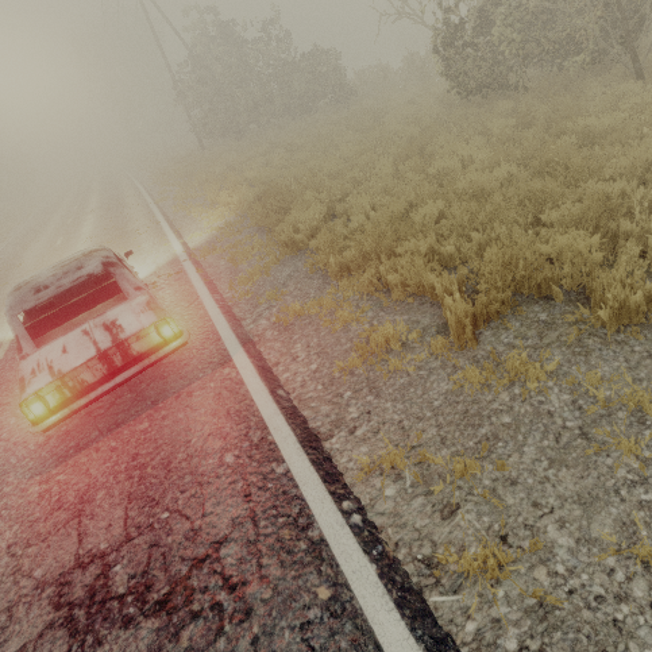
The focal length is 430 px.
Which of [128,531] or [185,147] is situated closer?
[128,531]

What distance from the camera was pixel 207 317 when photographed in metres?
6.71

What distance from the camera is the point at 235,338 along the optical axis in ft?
19.4

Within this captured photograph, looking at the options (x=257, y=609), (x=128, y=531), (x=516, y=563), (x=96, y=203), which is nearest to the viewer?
(x=516, y=563)

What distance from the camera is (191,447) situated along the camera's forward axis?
433 centimetres

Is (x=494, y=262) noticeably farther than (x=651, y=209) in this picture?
No

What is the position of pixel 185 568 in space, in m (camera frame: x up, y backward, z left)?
(-1.69, -3.27, 0.98)

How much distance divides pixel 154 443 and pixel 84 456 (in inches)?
32.7

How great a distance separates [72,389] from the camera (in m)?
4.63

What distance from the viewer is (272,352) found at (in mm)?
5484

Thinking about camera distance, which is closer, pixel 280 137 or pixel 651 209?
pixel 651 209

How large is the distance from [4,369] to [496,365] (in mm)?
7859

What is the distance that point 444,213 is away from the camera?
21.8 ft

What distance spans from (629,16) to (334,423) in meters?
12.2

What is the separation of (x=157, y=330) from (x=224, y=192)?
31.3ft

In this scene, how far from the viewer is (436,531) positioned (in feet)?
9.74

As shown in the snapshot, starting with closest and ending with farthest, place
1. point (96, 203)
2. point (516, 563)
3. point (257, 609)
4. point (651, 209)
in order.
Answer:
point (516, 563), point (257, 609), point (651, 209), point (96, 203)

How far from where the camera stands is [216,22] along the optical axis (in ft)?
75.5

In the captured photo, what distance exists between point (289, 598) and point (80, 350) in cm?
342

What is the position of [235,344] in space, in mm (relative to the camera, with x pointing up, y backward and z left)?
(-221, -5741, 1162)

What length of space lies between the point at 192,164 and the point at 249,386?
65.2 feet

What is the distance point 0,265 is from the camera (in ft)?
57.2

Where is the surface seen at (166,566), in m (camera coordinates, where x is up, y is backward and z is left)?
(-1.71, -3.34, 1.13)
